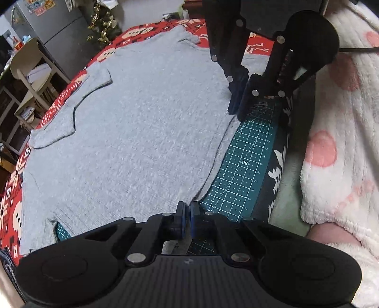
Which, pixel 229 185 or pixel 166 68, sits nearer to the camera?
pixel 229 185

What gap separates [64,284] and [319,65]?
7.60 inches

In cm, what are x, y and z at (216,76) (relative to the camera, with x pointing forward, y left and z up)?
(24.5, -4.2, 13.7)

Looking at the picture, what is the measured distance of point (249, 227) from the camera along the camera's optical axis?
84 millimetres

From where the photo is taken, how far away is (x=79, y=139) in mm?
249

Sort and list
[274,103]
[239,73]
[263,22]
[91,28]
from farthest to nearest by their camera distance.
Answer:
1. [91,28]
2. [274,103]
3. [239,73]
4. [263,22]

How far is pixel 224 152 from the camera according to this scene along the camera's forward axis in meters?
0.188

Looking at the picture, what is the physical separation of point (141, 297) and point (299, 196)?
0.179 metres

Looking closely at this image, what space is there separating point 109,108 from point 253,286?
0.987ft

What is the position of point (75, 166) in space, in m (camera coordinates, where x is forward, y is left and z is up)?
(0.226, 0.170, -0.001)

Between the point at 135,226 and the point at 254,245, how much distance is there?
63 millimetres

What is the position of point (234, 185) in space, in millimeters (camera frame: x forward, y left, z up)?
(170, -45, -20)

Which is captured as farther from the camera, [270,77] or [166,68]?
[166,68]

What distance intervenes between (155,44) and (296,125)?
352 mm

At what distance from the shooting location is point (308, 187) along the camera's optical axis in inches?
5.63

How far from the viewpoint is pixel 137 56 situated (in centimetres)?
32.2

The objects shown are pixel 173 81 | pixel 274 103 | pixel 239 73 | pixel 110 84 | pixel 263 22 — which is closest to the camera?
pixel 263 22

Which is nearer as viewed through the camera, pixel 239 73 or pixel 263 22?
pixel 263 22

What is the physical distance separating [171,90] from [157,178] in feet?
0.458

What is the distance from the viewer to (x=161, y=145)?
0.682ft

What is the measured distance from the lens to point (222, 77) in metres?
0.241

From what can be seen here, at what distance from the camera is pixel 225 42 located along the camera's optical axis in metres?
0.149

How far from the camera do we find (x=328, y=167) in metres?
0.132
